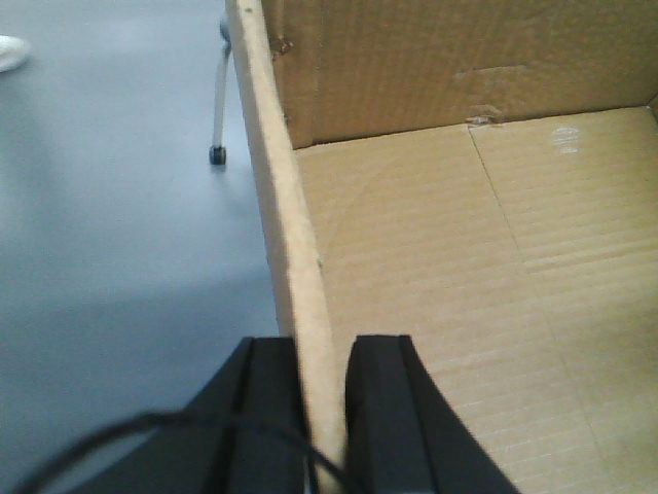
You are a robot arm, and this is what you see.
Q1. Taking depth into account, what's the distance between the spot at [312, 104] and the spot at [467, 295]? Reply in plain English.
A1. Looks like 5.8 inches.

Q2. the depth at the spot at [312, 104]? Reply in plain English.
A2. 12.2 inches, roughly.

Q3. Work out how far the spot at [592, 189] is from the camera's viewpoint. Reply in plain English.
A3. Roughly 13.8 inches from the viewpoint.

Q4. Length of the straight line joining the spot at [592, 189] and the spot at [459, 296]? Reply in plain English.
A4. Around 5.2 inches, point to point.

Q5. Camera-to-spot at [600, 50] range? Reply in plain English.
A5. It's roughly 12.7 inches from the lens.

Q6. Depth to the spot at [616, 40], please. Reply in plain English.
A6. The spot at [616, 40] sits about 12.6 inches away.

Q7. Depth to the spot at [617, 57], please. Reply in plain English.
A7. The spot at [617, 57] sits about 13.1 inches away.

